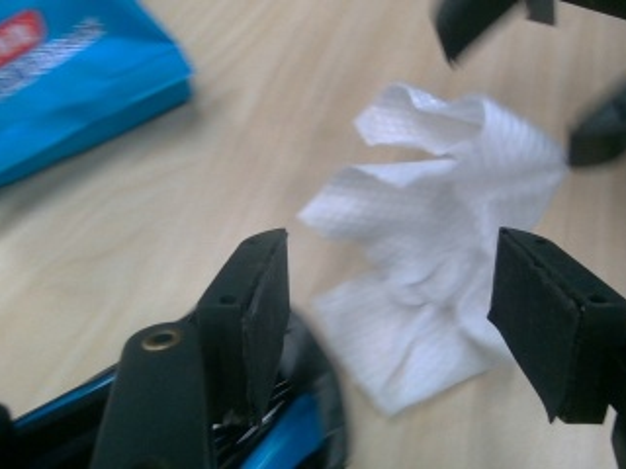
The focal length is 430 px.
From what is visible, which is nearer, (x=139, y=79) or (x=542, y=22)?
(x=139, y=79)

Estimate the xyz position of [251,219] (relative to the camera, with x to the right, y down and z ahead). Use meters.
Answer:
(-0.027, -0.007, 0.193)

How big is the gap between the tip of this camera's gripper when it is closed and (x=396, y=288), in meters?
0.068

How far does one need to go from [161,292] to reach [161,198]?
0.151 ft

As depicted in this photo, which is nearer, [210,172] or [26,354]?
[26,354]

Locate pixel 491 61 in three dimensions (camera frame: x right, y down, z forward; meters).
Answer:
(0.114, -0.110, 0.260)

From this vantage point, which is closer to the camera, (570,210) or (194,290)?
(194,290)

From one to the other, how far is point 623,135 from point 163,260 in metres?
0.165

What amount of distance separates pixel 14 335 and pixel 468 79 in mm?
257

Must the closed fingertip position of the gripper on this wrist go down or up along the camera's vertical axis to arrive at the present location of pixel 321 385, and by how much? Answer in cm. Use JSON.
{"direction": "down", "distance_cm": 3.8}

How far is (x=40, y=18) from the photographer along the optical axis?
0.172 meters

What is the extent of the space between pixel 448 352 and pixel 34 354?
154 mm

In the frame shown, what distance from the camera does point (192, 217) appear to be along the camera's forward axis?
19.2cm

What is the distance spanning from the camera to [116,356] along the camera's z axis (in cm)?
16.1

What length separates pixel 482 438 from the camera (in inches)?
5.85

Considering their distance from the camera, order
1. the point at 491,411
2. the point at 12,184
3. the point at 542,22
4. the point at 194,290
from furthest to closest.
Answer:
the point at 542,22, the point at 12,184, the point at 194,290, the point at 491,411

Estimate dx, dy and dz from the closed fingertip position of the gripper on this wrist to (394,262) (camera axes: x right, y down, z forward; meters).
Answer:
(0.015, 0.005, 0.067)

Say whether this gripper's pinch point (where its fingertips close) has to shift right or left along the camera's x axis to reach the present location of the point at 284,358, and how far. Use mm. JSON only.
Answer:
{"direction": "left", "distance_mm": 28}

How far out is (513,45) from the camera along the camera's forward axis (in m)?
0.270

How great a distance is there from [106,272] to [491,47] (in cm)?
25.8

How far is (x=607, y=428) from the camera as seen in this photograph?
0.151 metres

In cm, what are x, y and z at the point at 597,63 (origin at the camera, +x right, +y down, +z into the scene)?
(19.0, -11.5, 26.6)

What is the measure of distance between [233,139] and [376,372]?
0.131 meters

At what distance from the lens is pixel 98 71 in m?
0.182

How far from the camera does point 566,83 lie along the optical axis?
254 millimetres

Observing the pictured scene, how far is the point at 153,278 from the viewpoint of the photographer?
17.7 centimetres

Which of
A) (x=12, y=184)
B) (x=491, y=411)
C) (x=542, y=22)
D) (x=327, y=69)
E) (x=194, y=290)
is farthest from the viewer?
(x=542, y=22)
